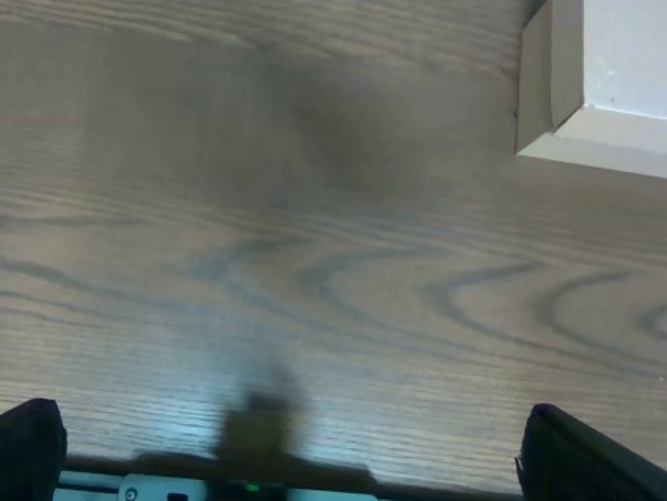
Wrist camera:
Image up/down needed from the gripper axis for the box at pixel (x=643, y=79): Up.
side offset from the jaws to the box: 266 mm to the right.
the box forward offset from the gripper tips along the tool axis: 314 mm.
